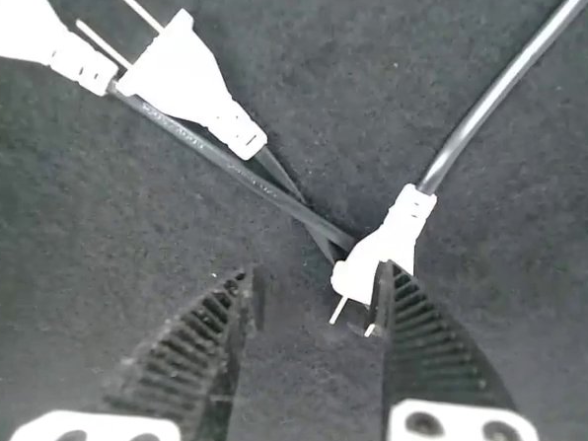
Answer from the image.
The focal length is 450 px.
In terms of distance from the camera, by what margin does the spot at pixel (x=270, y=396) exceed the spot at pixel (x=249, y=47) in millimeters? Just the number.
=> 63
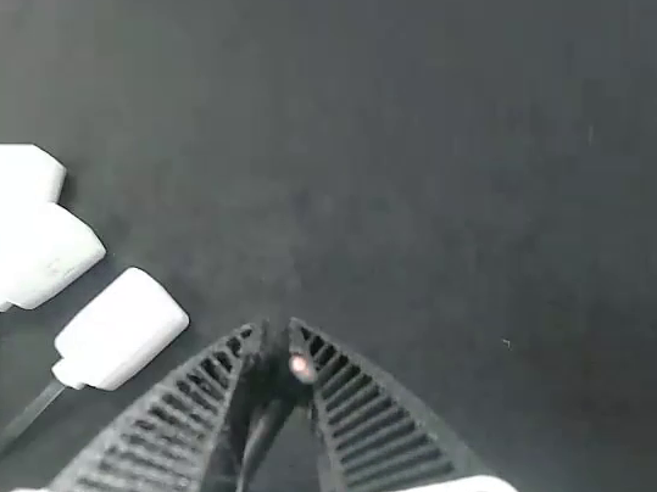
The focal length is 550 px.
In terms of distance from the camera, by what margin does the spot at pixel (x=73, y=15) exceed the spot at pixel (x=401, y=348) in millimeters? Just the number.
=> 102
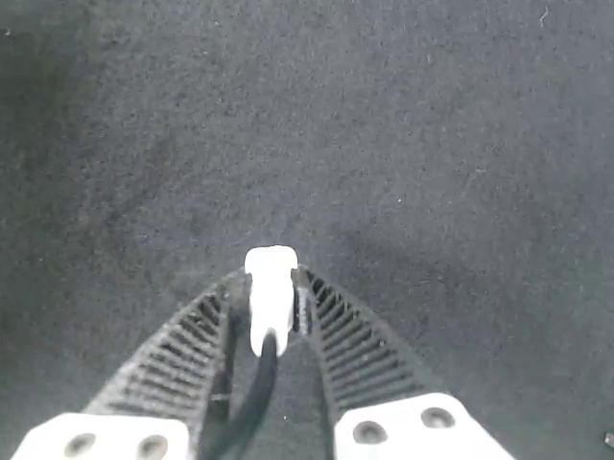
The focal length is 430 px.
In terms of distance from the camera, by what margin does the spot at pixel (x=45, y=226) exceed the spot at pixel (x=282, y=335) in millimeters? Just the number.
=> 58
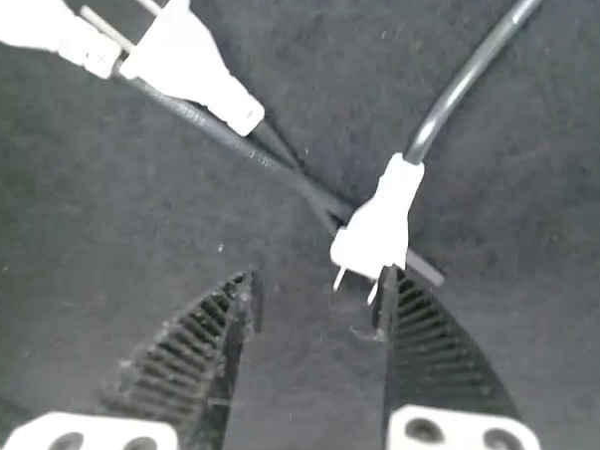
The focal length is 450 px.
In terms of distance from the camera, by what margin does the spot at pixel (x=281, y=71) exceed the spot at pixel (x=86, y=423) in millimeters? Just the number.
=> 57
